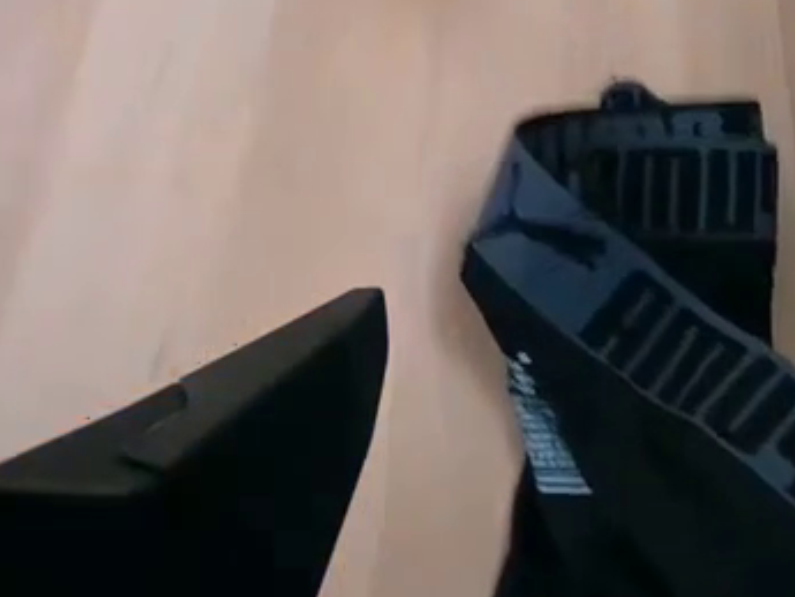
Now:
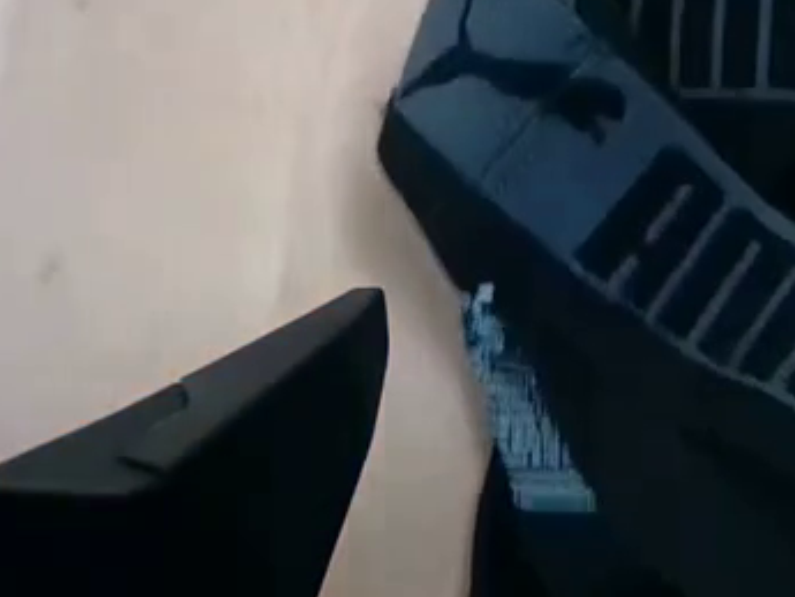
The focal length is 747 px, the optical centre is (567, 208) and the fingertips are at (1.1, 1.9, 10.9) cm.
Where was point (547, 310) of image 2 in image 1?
[561, 369]
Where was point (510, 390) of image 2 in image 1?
[537, 419]
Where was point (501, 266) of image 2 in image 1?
[532, 341]
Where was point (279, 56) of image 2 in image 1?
[396, 200]
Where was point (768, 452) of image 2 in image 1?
[692, 466]
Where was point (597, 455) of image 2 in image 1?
[590, 459]
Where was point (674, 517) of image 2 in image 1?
[636, 503]
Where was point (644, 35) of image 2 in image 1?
[624, 200]
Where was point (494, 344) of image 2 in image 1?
[528, 389]
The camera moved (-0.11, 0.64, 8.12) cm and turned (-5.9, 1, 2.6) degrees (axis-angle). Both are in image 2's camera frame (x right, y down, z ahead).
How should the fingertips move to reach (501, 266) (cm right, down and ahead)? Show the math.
Same point in image 1: (532, 341)
Lens distortion: small
With the camera's turn undone = (532, 341) rotated by (5.9, -1, -2.6) degrees = (524, 265)
Disparity in x = 524 - 501 = 23 px
Pixels from centre = 524 - 567 = -43 px
Depth = (focal length * move right - pixels from centre * move ahead) / disparity = (747 * (-0.11) - (-43) * 8.12) / 23 = (-82.17 - (-349.16)) / 23 = 266.99 / 23 = 11.6 cm
Right of the camera = (x - centre x) * depth / focal length = (501 - 567) * 11.6 / 747 = -1.0 cm
Down from the camera = (y - centre y) * depth / focal length = (266 - 208) * 11.6 / 747 = 0.9 cm
From the fingertips = (right, down, depth) - fingertips = (-1.0, 0.9, 11.6) - (1.1, 1.9, 10.9) = (-2.1, -1.0, 0.7) cm
Between the fingers? maybe
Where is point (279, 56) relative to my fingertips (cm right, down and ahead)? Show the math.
Same point in image 1: (396, 200)
Lens distortion: small
With the camera's turn undone = (396, 200) rotated by (5.9, -1, -2.6) degrees = (379, 131)
Disparity in x = 379 - 279 = 100 px
Pixels from centre = 379 - 567 = -188 px
Depth = (focal length * move right - pixels from centre * move ahead) / disparity = (747 * (-0.11) - (-188) * 8.12) / 100 = (-82.17 - (-1526.56)) / 100 = 1444.39 / 100 = 14.4 cm
Right of the camera = (x - centre x) * depth / focal length = (279 - 567) * 14.4 / 747 = -5.6 cm
Down from the camera = (y - centre y) * depth / focal length = (56 - 208) * 14.4 / 747 = -2.9 cm
From the fingertips = (right, down, depth) - fingertips = (-5.6, -2.9, 14.4) - (1.1, 1.9, 10.9) = (-6.7, -4.8, 3.5) cm
Between the fingers? no
